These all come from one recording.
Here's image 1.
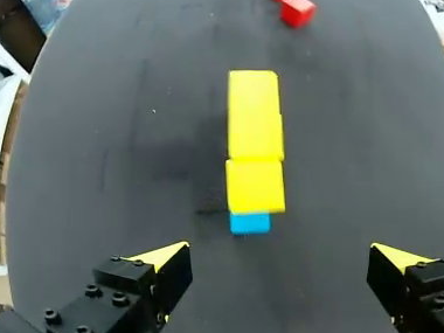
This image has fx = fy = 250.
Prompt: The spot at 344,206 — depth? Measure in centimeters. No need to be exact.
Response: 22

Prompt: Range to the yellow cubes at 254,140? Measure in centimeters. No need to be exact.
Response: 15

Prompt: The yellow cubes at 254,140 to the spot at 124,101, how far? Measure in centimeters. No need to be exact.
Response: 18

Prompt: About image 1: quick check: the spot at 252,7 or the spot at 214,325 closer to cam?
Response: spot at 214,325

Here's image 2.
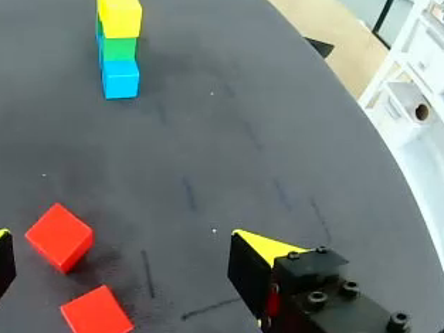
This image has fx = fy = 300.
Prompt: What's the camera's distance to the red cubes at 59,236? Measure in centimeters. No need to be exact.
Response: 15

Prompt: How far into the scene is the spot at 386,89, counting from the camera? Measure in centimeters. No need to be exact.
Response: 139

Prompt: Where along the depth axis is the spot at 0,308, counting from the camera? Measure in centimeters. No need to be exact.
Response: 14

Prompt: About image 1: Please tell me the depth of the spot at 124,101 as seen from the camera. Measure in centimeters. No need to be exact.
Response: 26

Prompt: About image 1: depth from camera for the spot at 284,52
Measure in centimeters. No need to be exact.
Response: 26

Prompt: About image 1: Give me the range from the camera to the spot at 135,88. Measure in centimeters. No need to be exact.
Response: 26

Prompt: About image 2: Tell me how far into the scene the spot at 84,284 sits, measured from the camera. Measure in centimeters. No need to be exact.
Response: 17

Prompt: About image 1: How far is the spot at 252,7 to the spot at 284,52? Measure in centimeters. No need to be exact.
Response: 9

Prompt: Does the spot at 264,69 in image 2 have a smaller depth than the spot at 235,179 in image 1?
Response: no

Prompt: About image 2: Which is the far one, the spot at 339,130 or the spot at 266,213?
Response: spot at 339,130

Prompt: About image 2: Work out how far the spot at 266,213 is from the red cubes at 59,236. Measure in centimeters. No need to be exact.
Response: 16

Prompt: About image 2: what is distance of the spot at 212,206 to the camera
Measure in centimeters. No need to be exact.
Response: 24

